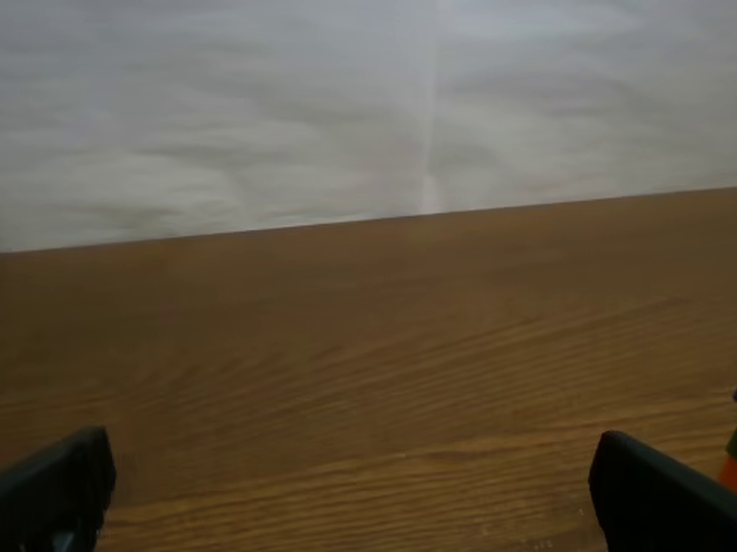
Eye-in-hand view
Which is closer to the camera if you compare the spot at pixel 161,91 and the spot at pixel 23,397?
I'd say the spot at pixel 23,397.

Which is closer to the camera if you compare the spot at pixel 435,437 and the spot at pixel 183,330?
I'd say the spot at pixel 435,437.

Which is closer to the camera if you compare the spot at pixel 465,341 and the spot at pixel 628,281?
I'd say the spot at pixel 465,341.

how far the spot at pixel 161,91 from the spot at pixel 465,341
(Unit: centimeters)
Straight line: 41.2 cm.

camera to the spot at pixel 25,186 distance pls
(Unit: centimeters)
The spot at pixel 25,186 sits about 53.6 cm away.

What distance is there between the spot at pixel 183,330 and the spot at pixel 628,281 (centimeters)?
Best guess: 44.9 cm.

